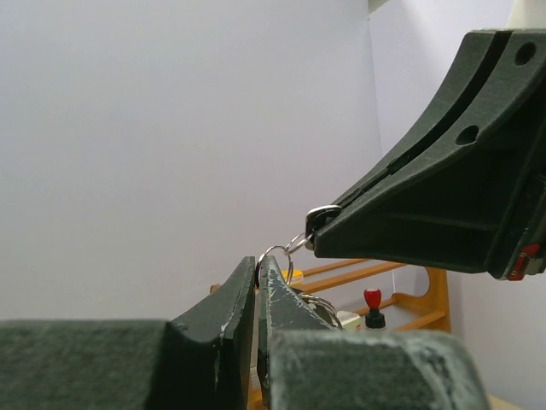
Question: Where along the depth axis is the surface at (x=456, y=166), counting from the camera?
Answer: roughly 5.5 inches

Question: Need depth of the surface at (x=235, y=84) from the camera.
Answer: roughly 27.4 inches

Question: Looking at this photo, what's the depth of the surface at (x=88, y=184)?
Answer: roughly 22.0 inches

